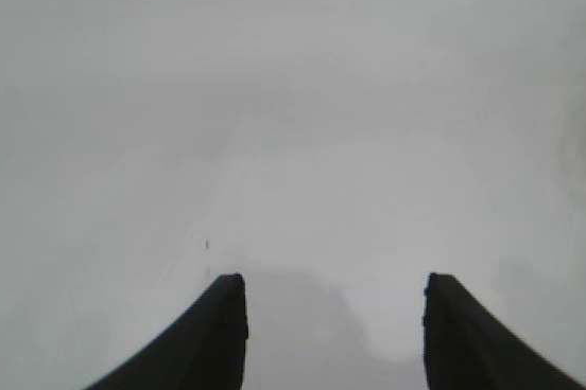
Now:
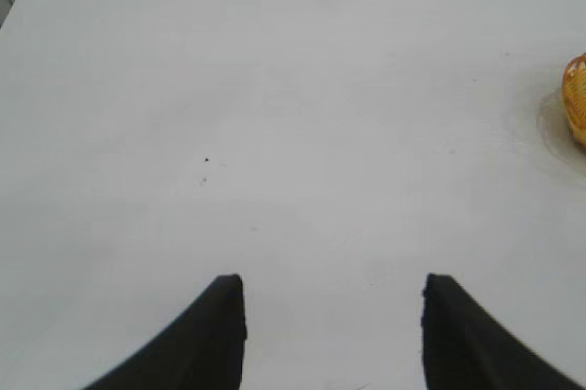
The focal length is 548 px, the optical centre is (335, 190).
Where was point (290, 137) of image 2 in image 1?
[298, 199]
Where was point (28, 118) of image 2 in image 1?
[4, 207]
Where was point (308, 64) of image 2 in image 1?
[310, 79]
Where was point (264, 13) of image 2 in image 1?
out of view
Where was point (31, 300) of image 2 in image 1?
out of view
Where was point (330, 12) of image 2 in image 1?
out of view
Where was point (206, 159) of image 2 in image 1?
[207, 243]
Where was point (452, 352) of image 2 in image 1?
on the gripper
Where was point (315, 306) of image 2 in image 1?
out of view
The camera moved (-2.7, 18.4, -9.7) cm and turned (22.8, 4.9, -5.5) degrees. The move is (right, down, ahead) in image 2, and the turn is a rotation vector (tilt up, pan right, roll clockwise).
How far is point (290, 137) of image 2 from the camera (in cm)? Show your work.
Same point in image 1: (298, 199)
Lens distortion: small
Corrected for the turn = (298, 199) rotated by (-22.8, -4.9, 5.5) degrees = (232, 425)
Parallax in y = 425 - 137 = 288 px
Pixels from centre = 425 - 190 = 235 px
Depth = (focal length * move down - pixels from centre * move ahead) / parallax = (548 * 18.4 - 235 * (-9.7)) / 288 = (10083.2 - (-2279.5)) / 288 = 12362.7 / 288 = 42.9 cm
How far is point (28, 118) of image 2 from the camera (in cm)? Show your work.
Same point in image 1: (4, 207)
Lens distortion: small
Corrected for the turn = (4, 207) rotated by (-22.8, -4.9, 5.5) degrees = (-109, 408)
Parallax in y = 408 - 118 = 290 px
Pixels from centre = 408 - 190 = 218 px
Depth = (focal length * move down - pixels from centre * move ahead) / parallax = (548 * 18.4 - 218 * (-9.7)) / 290 = (10083.2 - (-2114.6)) / 290 = 12197.8 / 290 = 42.1 cm
